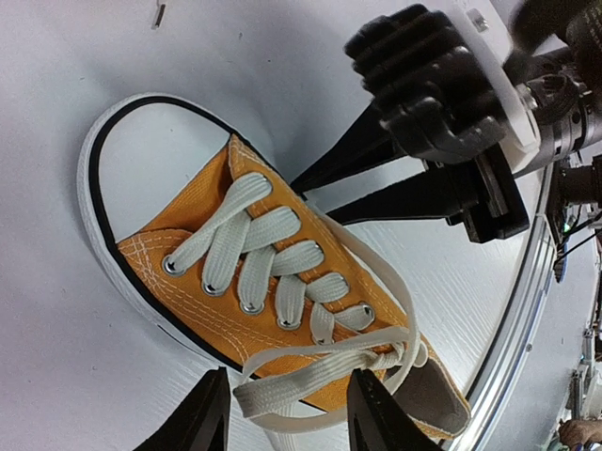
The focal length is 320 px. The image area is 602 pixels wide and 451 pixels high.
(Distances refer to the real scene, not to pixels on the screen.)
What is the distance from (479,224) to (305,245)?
80 millimetres

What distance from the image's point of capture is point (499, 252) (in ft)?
0.99

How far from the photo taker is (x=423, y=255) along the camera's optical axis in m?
0.23

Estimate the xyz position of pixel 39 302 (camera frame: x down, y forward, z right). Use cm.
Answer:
(3.9, 11.5, -11.9)

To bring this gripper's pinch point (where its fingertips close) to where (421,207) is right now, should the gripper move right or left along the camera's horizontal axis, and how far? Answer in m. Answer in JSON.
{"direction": "right", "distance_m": 0.055}

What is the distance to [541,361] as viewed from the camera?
36.0cm

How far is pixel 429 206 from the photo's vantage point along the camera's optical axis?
0.421 feet

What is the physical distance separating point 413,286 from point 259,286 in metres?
0.15

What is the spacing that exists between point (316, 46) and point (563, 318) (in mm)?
609

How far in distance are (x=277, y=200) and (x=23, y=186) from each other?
123mm

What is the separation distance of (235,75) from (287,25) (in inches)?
2.32

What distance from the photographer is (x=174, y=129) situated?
4.37 inches

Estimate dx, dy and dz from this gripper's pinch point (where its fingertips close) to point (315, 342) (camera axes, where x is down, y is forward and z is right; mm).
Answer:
(-2, 30, 9)

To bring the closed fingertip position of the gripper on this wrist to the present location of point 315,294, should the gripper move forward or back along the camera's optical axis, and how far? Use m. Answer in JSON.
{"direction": "forward", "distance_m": 0.026}

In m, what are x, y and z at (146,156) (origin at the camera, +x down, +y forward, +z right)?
(-0.023, 0.105, -0.053)

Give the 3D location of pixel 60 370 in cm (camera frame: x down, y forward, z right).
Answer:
(7.4, 11.6, -11.3)

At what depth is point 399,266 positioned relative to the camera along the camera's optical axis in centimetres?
22.1

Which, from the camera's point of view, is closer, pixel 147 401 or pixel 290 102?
pixel 147 401

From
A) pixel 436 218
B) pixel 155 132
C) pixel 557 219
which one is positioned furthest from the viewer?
pixel 557 219

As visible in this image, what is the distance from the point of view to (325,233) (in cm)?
13.8

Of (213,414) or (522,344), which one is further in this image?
(522,344)

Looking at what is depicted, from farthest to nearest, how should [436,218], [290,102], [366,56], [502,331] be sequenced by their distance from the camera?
[502,331] → [290,102] → [436,218] → [366,56]

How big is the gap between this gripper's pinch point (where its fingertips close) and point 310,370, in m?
0.008

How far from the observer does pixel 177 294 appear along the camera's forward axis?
11.6cm

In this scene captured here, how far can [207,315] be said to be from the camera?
12.1 cm

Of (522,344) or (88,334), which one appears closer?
(88,334)

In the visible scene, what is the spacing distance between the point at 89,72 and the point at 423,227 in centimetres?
24.6
